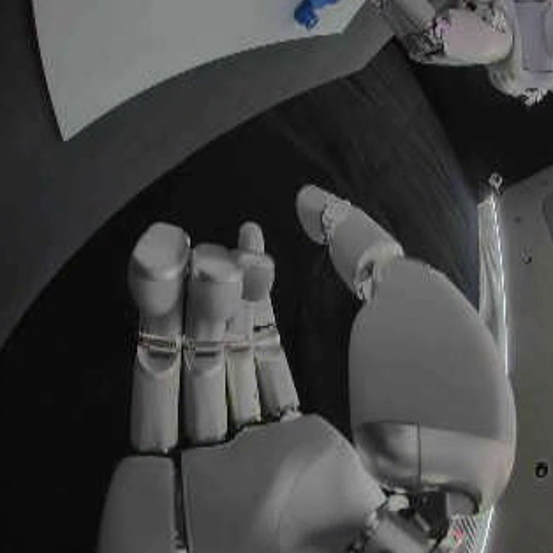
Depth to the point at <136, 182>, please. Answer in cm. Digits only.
23.6

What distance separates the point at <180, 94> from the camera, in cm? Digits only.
19.3

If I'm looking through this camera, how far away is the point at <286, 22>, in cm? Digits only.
19.4

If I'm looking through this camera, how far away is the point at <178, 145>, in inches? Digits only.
10.2

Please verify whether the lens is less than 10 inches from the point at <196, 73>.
yep

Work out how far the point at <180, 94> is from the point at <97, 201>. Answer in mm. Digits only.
116

